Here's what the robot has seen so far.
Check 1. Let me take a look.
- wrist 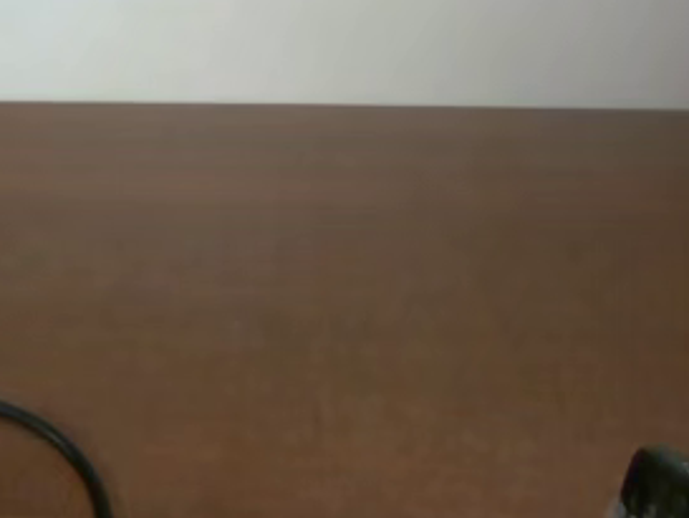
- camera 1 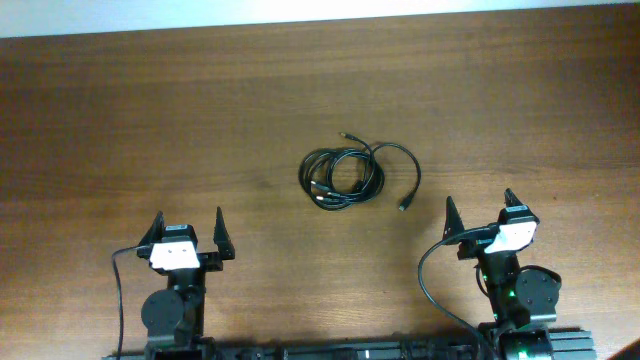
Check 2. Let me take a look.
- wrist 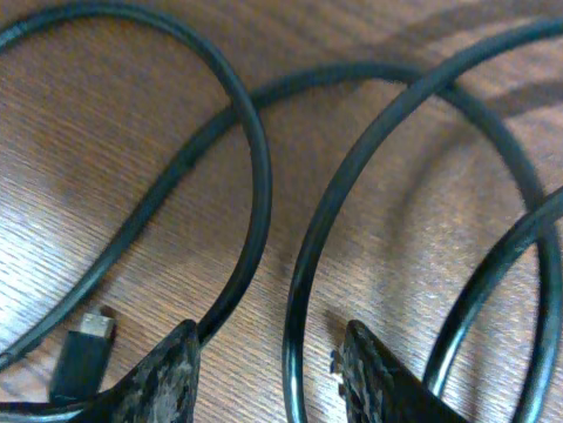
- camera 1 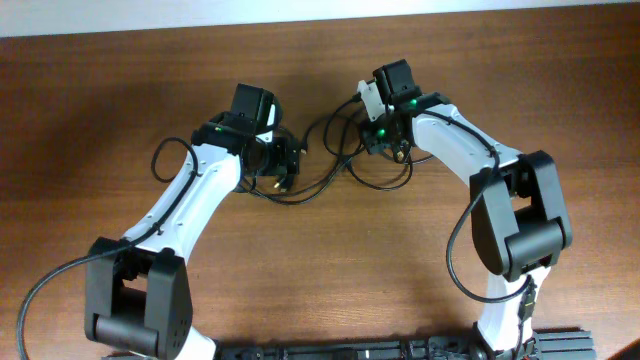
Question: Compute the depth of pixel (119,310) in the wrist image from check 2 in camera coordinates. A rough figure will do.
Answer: 5 inches

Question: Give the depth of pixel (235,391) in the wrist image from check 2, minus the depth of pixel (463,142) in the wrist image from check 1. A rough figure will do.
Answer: -18 inches

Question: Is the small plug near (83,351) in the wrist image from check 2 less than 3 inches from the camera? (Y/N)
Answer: N

